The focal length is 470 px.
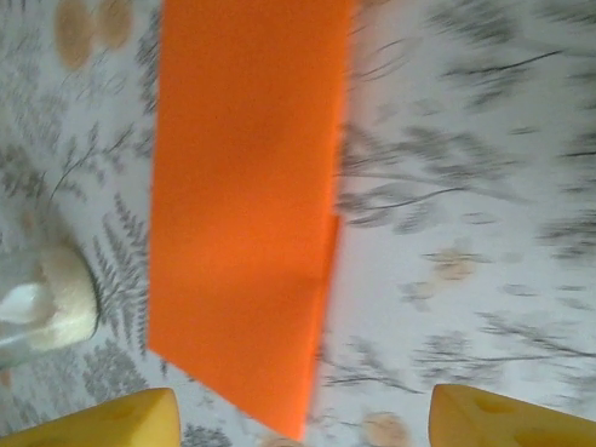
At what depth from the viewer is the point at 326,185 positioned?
16.0 centimetres

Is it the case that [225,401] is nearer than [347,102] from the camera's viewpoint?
No

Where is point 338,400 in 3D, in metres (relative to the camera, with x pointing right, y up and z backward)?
(0.016, -0.069, -0.182)

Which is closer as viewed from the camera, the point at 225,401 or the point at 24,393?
the point at 225,401

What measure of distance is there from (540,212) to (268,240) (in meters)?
0.093

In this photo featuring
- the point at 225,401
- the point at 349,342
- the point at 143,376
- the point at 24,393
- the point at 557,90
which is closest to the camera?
the point at 557,90

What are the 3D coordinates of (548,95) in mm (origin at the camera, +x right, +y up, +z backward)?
(66, 34, -124)

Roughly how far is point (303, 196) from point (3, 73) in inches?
10.50

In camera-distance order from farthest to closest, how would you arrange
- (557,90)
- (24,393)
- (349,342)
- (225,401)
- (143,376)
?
(24,393) → (143,376) → (225,401) → (349,342) → (557,90)

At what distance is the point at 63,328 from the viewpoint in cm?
26.9

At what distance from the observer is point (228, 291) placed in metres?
0.197

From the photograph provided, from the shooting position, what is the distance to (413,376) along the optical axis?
6.31 inches

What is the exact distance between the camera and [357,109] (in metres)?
0.158

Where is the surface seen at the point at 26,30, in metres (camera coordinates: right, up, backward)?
(-0.166, 0.118, -0.288)

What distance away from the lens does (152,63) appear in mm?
220

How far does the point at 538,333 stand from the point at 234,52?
0.139 metres

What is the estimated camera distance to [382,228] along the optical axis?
0.160 metres

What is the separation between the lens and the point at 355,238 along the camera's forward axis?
167 mm

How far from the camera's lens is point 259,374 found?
0.195 meters

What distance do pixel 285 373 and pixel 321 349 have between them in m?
0.018

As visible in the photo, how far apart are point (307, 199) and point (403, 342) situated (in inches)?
2.33

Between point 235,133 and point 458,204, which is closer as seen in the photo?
point 458,204

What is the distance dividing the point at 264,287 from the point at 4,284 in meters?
0.158
